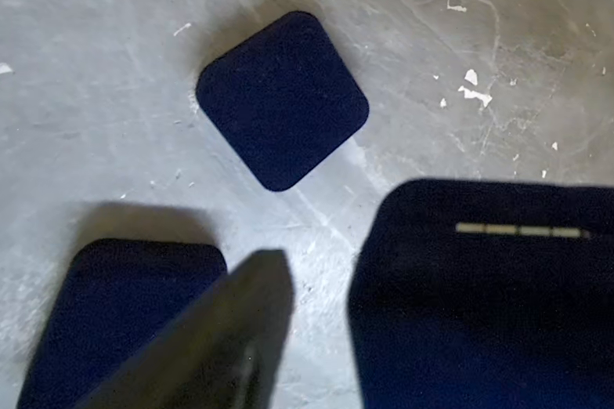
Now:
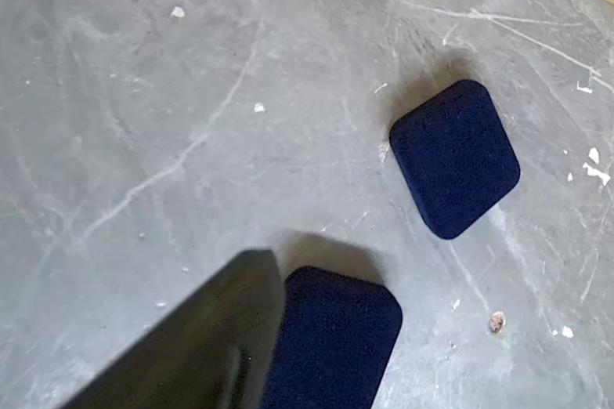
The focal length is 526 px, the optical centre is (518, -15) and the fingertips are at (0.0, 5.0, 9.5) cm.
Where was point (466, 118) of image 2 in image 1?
[290, 56]
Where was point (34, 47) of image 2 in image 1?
out of view
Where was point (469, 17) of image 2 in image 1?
out of view
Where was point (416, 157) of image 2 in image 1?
[231, 105]
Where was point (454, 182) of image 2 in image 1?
[283, 127]
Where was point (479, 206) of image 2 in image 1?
[316, 149]
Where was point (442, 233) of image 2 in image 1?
[273, 183]
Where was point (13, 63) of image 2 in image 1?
out of view
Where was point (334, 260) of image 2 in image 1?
[142, 227]
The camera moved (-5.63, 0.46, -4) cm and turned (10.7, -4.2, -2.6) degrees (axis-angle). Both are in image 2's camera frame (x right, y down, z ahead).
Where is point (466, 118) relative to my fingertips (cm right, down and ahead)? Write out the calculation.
Match in image 1: (290, 56)
Lens distortion: small
Corrected for the turn = (290, 56) rotated by (-10.7, 4.2, 2.6) degrees = (321, 146)
Disparity in x = 321 - 466 = -145 px
Pixels from centre = 321 - 518 = -197 px
Depth = (focal length · move right - pixels from centre · move ahead) / disparity = (526 · (-5.63) - (-197) · (-4)) / (-145) = (-2961.38 - 788) / (-145) = -3749.38 / (-145) = 25.9 cm
Right of the camera ≈ -2.6 cm
Down from the camera ≈ 6.2 cm
From the fingertips = (right, down, depth) - fingertips = (-2.6, 6.2, 25.9) - (0.0, 5.0, 9.5) = (-2.6, 1.2, 16.4) cm
Would closing now pinch that exact spot? no
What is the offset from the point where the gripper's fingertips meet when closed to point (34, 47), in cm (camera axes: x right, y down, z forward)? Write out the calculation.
Match in image 1: out of view, so can't triangulate
Estimated depth ≈ 19.2 cm
Right of the camera ≈ -17.7 cm
Down from the camera ≈ 2.1 cm
From the fingertips = (right, down, depth) - fingertips = (-17.7, 2.1, 19.2) - (0.0, 5.0, 9.5) = (-17.7, -2.9, 9.7) cm
Would closing now pinch that exact spot? no
